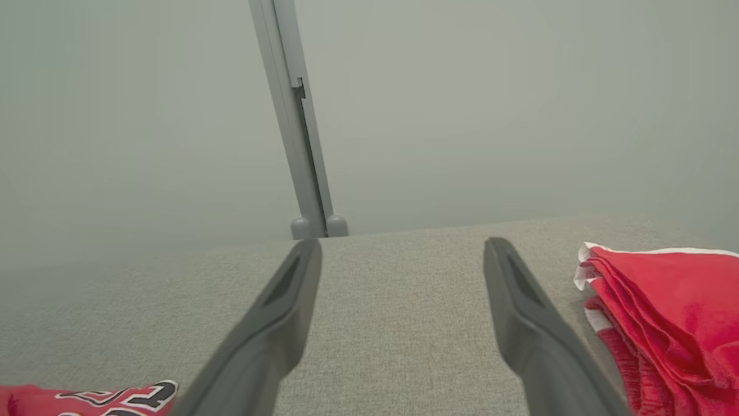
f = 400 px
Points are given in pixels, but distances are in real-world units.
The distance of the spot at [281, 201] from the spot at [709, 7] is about 0.80 metres.
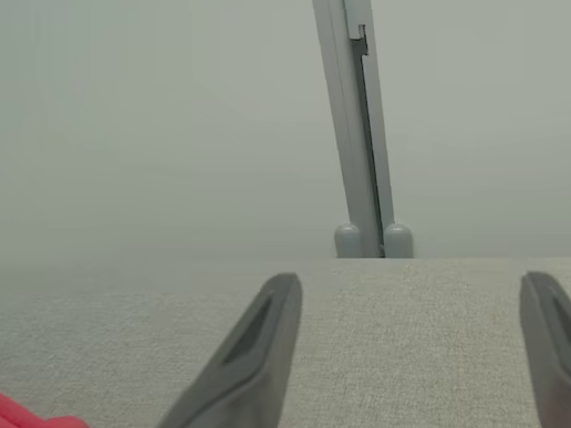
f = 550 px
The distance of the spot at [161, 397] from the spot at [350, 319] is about 0.12 metres.
